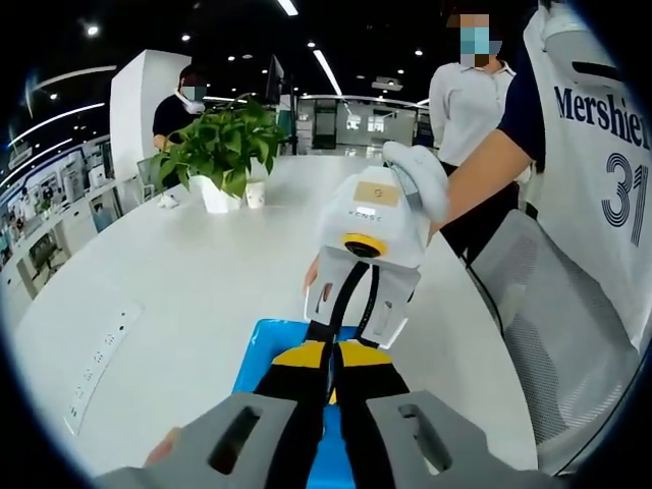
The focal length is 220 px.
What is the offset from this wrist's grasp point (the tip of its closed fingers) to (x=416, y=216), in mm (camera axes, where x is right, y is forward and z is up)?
(50, 8, 77)

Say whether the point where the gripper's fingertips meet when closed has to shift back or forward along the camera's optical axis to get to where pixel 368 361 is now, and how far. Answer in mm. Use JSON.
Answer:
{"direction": "back", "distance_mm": 28}

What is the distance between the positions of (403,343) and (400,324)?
0.118m

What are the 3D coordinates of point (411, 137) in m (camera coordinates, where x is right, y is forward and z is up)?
(2.308, 5.169, 3.062)

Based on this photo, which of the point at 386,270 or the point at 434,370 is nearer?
the point at 386,270

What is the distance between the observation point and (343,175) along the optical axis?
99.7 centimetres

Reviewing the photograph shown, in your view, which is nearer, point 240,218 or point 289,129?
point 240,218

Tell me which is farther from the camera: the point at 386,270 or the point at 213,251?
the point at 213,251

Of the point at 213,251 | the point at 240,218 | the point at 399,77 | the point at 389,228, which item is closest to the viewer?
the point at 389,228

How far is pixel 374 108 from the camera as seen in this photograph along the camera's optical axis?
193.16 inches

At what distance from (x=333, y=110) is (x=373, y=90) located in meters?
1.267

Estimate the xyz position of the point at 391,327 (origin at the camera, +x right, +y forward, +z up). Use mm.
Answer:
(48, 151, -62)

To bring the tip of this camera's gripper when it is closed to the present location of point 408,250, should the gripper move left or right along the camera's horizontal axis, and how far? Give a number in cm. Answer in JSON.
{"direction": "right", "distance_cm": 4.6}

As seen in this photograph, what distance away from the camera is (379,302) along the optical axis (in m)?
0.160

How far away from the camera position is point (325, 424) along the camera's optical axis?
0.153m

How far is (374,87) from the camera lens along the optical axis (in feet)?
14.550

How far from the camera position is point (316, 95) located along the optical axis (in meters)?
4.934

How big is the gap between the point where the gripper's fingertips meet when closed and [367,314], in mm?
51

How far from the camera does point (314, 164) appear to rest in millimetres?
1256

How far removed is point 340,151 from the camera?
17.581 ft

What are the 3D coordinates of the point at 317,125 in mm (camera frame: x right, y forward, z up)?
(-314, 5245, 3300)

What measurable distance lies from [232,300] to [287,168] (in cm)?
99.8

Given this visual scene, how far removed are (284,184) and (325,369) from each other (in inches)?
32.68

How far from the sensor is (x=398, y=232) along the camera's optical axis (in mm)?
115

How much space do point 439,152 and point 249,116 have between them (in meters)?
0.629

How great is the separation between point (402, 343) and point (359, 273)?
0.454 feet

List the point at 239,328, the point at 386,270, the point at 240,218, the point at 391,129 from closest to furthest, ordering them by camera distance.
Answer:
the point at 386,270, the point at 239,328, the point at 240,218, the point at 391,129
